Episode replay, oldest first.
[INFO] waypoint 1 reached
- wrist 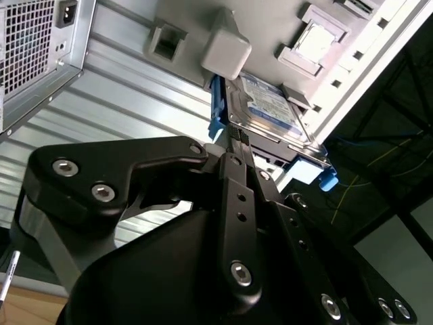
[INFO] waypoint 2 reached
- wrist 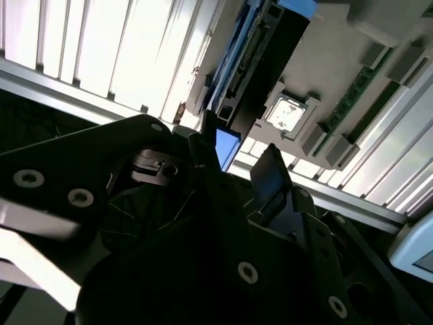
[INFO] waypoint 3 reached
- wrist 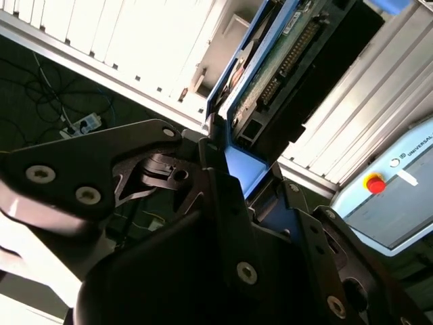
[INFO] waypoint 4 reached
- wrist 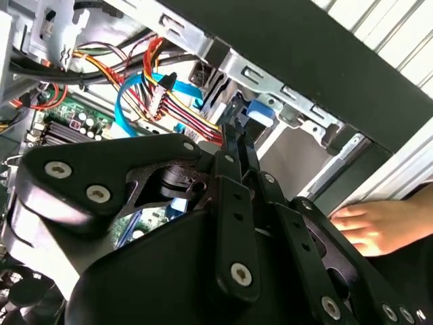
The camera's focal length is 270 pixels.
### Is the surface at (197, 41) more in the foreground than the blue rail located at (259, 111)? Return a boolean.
True

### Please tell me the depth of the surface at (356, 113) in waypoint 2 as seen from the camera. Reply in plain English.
It's 30.5 cm away.

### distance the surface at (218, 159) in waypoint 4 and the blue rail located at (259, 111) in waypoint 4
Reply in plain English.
5.3 cm or so.

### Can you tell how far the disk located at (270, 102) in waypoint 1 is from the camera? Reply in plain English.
Depth: 27.8 cm.

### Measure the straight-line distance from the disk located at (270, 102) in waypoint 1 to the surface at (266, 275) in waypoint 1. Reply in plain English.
About 22.5 cm, straight-line.

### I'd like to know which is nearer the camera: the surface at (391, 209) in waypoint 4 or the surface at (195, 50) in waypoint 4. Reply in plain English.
The closer one is the surface at (195, 50) in waypoint 4.

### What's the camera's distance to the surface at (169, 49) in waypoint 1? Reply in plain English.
I'd say 29.3 cm.

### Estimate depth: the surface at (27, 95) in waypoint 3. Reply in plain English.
The depth is 131.9 cm.

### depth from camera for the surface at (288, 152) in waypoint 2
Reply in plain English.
33.4 cm from the camera.

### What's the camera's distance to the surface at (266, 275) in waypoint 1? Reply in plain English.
It's about 7.8 cm away.

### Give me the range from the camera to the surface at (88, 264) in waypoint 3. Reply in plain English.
Looks like 6.4 cm.

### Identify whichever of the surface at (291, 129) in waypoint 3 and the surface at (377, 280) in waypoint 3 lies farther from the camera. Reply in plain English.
It's the surface at (291, 129) in waypoint 3.

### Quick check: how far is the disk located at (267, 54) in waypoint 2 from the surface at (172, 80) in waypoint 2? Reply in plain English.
Best guess: 18.2 cm.

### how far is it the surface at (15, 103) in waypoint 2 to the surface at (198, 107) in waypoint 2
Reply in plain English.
That's roughly 126.1 cm.

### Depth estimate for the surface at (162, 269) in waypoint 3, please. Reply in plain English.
Roughly 6.5 cm from the viewpoint.

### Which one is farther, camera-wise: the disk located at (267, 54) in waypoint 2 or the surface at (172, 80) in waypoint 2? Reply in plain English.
The surface at (172, 80) in waypoint 2 is deeper.

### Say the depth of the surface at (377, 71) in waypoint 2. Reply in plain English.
The surface at (377, 71) in waypoint 2 sits about 25.6 cm away.

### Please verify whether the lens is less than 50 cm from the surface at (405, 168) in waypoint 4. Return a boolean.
True

